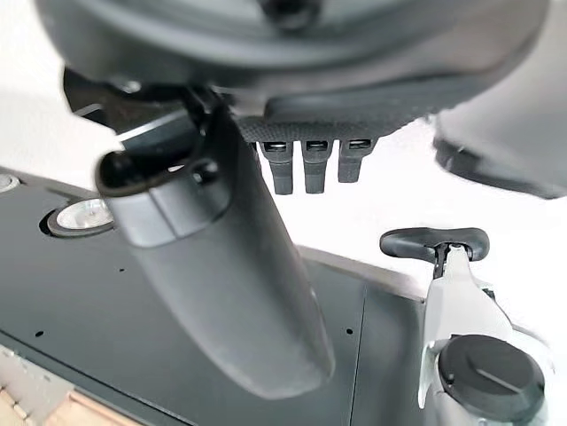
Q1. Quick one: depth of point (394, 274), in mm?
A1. Point (394, 274) sits about 593 millimetres away.

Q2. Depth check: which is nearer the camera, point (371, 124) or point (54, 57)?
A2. Point (371, 124) is closest.

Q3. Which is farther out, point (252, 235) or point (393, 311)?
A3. It's point (393, 311).

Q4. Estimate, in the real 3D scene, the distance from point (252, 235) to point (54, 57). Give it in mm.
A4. It comes to 820 millimetres.

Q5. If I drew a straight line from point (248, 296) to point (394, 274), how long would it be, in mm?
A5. Close to 595 millimetres.

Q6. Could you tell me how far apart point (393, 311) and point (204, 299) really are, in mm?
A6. About 559 millimetres, straight-line.

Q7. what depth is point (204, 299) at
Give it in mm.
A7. Depth: 63 millimetres.

